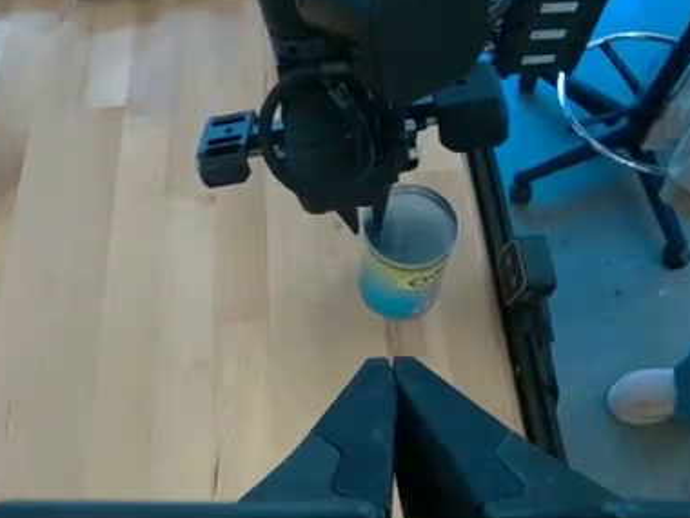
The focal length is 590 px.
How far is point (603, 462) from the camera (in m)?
1.224
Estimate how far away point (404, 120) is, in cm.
33.9
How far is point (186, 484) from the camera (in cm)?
43.8
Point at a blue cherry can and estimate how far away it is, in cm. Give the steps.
Location: (407, 257)
Endpoints: (368, 248), (449, 256)
Apparent size = √((449 − 368)² + (256 − 248)²) = 81 px
Real size ≈ 5.7 cm
Depth = focal length × real size ÷ apparent size = 590 × 5.7 ÷ 81 = 41.5 cm
